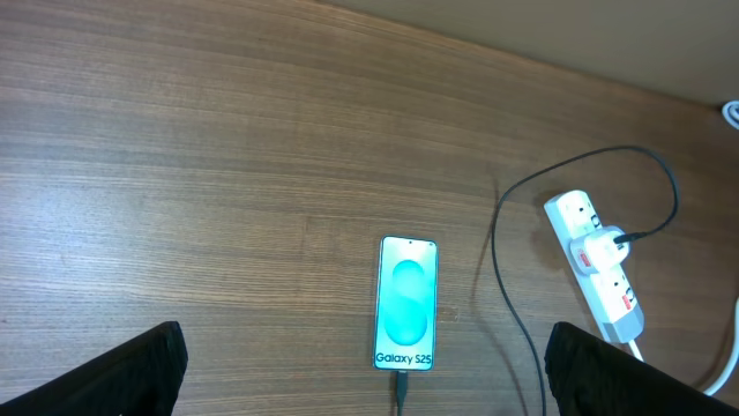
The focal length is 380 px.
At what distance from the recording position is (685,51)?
0.552 meters

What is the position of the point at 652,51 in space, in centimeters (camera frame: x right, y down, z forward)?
(42.4, -23.6, 55.5)

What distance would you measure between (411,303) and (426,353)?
0.186 feet

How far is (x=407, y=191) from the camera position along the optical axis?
0.464 m

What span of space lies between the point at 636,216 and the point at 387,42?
456 millimetres

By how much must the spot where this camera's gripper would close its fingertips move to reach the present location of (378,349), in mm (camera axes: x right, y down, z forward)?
(9, 118, 309)

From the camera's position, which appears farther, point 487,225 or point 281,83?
point 487,225

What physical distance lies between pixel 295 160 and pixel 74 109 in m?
0.227

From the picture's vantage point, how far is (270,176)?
0.420m

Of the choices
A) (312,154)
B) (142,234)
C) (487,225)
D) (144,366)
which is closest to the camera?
(144,366)

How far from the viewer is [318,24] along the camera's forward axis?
48.0 cm

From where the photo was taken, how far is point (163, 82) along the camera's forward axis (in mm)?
409

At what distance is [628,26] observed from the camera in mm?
510

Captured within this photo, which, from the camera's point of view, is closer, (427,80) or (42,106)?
(42,106)

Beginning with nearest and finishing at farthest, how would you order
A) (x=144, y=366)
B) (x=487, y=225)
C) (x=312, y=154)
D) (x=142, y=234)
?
(x=144, y=366) → (x=142, y=234) → (x=312, y=154) → (x=487, y=225)

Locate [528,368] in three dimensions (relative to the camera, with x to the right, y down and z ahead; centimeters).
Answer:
(19.4, 19.5, 45.8)

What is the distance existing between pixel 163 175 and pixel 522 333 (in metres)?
0.456

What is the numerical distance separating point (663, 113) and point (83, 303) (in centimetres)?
86.1

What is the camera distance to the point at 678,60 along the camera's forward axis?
57.2 cm

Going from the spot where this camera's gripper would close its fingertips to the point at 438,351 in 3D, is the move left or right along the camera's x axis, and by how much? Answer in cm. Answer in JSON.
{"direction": "right", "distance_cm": 7.9}

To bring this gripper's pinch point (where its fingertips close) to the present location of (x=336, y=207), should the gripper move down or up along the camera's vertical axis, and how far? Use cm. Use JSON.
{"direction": "up", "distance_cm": 3.6}

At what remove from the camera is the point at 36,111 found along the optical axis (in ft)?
1.209

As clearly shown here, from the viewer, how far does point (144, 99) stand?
40.0cm

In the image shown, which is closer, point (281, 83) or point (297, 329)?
point (297, 329)

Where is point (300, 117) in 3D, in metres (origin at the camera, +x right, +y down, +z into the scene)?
(-0.083, -0.109, 0.446)

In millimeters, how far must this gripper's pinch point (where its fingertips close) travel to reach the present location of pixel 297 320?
320

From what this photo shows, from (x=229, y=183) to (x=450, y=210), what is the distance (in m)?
0.266
